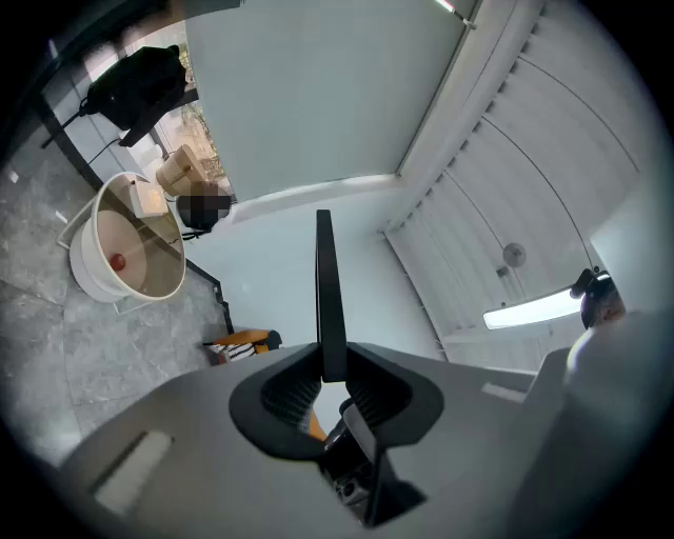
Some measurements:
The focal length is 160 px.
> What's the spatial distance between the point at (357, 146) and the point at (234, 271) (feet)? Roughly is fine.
Close to 6 ft.
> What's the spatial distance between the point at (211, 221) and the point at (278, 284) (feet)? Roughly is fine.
Close to 4 ft.
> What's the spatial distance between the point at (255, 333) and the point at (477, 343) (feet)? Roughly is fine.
Close to 9 ft.
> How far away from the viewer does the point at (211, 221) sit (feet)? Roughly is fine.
About 3 ft.
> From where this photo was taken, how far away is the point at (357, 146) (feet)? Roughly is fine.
Depth: 4 ft.
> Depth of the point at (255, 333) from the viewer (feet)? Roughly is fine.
Around 5 ft.
